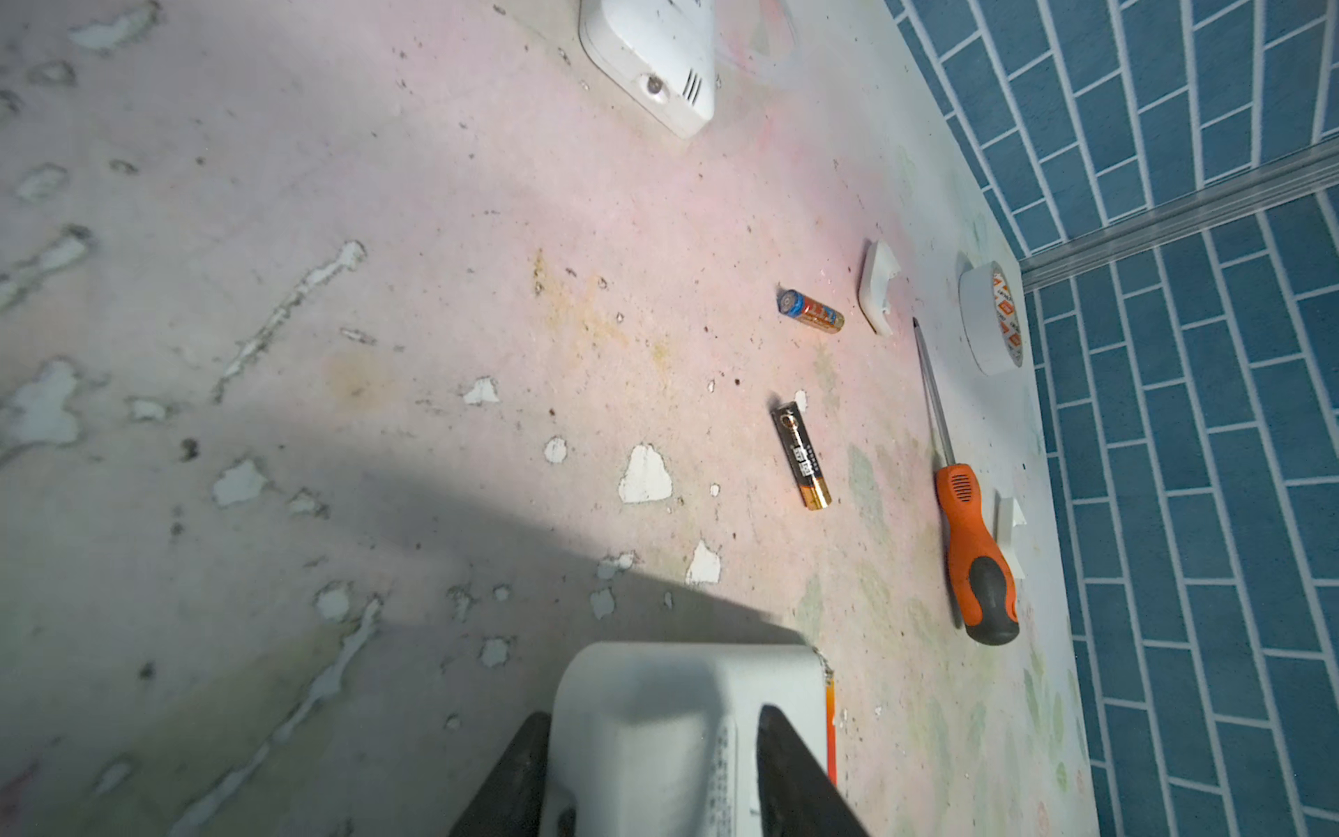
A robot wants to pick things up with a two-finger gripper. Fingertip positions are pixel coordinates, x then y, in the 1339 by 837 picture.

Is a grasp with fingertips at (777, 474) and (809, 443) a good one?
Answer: Yes

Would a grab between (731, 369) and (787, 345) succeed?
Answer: No

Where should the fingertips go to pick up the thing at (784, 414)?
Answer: [[756, 473], [818, 428]]

